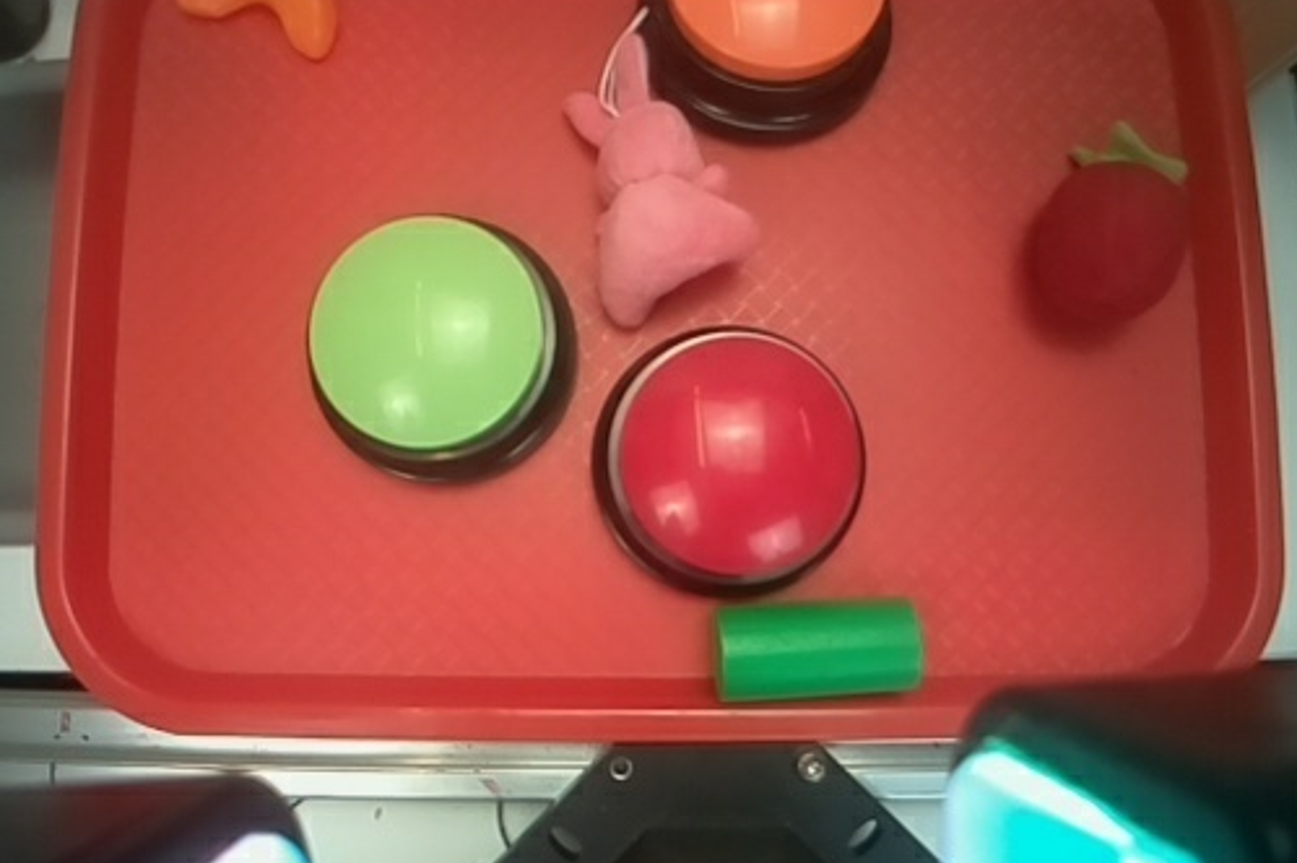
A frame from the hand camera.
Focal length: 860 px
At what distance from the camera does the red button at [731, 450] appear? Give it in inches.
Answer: 9.8 inches
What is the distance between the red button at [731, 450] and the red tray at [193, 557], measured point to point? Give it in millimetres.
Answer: 179 millimetres
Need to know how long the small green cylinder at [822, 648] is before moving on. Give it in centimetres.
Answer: 6.4 centimetres
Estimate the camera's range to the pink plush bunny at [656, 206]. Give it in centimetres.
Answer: 24.7 centimetres
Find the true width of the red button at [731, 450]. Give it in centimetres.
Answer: 7.8 centimetres
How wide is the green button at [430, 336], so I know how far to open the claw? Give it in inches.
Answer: 2.8 inches
